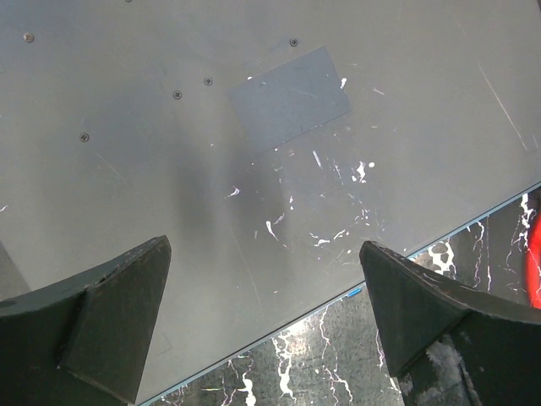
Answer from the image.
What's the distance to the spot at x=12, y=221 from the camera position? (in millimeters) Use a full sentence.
The camera sees the spot at x=12, y=221 at a depth of 214 millimeters.

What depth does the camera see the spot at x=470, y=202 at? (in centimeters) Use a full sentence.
The spot at x=470, y=202 appears at a camera distance of 26.5 centimeters.

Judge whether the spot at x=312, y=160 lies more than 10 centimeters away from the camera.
yes

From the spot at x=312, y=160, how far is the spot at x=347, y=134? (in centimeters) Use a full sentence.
A straight line from the spot at x=312, y=160 to the spot at x=347, y=134 would be 3.4 centimeters long.

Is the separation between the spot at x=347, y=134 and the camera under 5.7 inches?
no

